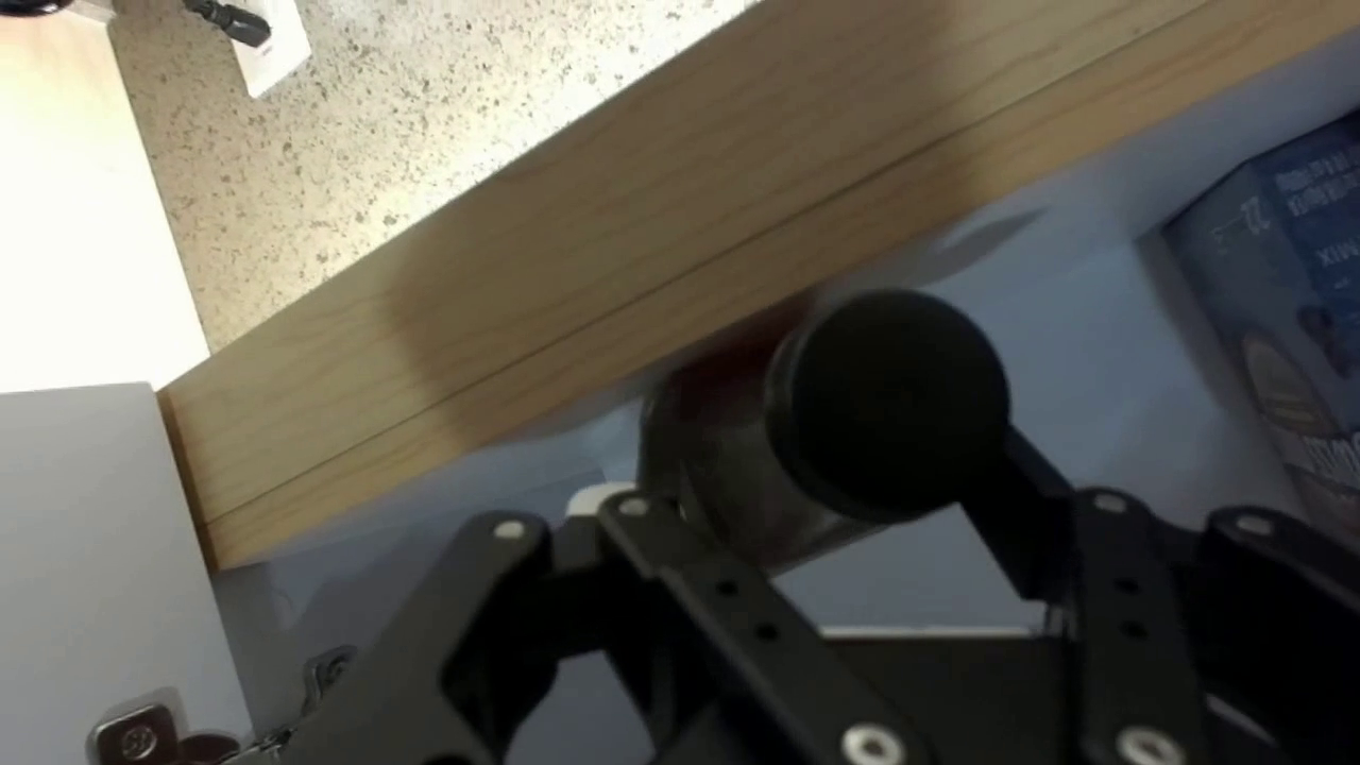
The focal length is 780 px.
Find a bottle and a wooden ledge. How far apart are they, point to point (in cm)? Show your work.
Bottle: at (850, 408), depth ~ 13.6 cm
Wooden ledge: at (574, 328), depth ~ 21.1 cm
Offset across the image ~ 6.2 cm
Depth offset = 21.1 - 13.6 = 7.5 cm
Distance = sqrt(offset across the image**2 + depth offset**2) = sqrt(6.2**2 + 7.5**2) = 9.7 cm
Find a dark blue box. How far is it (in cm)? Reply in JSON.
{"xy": [1296, 286], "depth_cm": 26.2}
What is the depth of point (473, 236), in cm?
22.1
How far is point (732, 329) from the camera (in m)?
0.201
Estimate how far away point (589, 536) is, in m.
0.124
